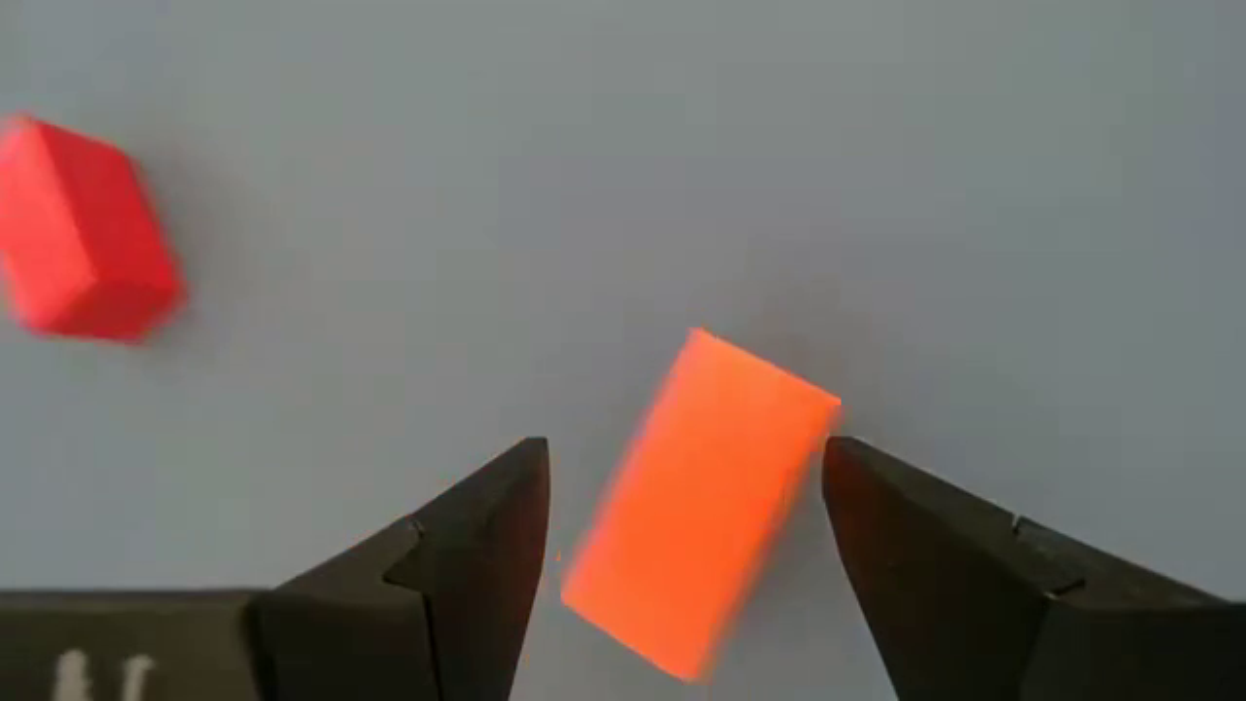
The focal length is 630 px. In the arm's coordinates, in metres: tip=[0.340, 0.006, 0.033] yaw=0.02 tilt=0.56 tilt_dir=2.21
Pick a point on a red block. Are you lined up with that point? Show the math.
Red block: pixel (84, 254)
Spot straight below the gripper: (695, 457)
Offset right in the picture: about -0.178 m
Offset up in the picture: about 0.052 m
Picture right, in the arm's axes = (cos(yaw), sin(yaw)) = (cos(0.02), sin(0.02)) = (1.000, 0.020)
Picture up, in the arm's axes = (-sin(yaw), cos(yaw)) = (-0.020, 1.000)
Move = offset right * picture right + offset up * picture up = -0.178 * (1.000, 0.020) + 0.052 * (-0.020, 1.000) = (-0.179, 0.048) m
Target = tip + move = (0.340, 0.006) + (-0.179, 0.048) = (0.161, 0.054) m
Distance to move = sqrt((-0.179)^2 + 0.048^2) = 0.185 m
Lined up (within 0.02 m)? 0.185 >= 0.02, so no
